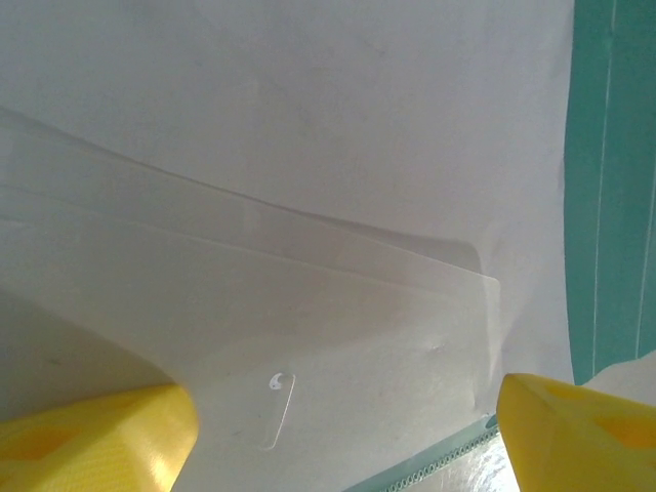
the spot at pixel (312,21) distance to camera: 7.5 cm
nearer the camera, the spot at pixel (564,52) or the spot at pixel (65,441): the spot at pixel (65,441)
Euclidean the spot at pixel (242,75)–the spot at pixel (65,234): 4.2 cm
the spot at pixel (330,199) depth from viewpoint: 8.7 cm
the spot at pixel (497,257) z-depth: 11.2 cm
